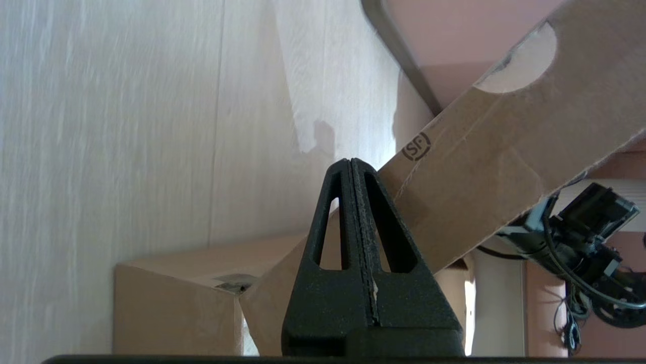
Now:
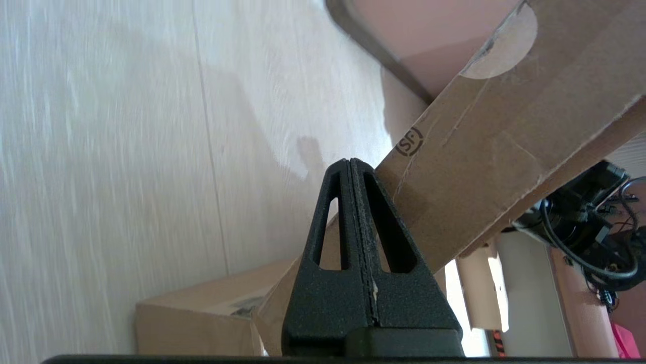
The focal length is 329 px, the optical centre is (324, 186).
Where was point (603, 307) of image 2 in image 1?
[565, 350]
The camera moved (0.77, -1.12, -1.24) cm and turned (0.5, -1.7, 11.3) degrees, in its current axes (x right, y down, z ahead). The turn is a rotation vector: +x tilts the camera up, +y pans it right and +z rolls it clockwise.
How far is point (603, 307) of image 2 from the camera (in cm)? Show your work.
In image 1: (565, 350)
Lens distortion: small
With the camera's turn undone = (565, 350) rotated by (-0.5, 1.7, -11.3) degrees = (610, 305)
Parallax in x = 610 − 603 = 7 px, too small to triangulate
Depth by eye ≈ 86.7 cm
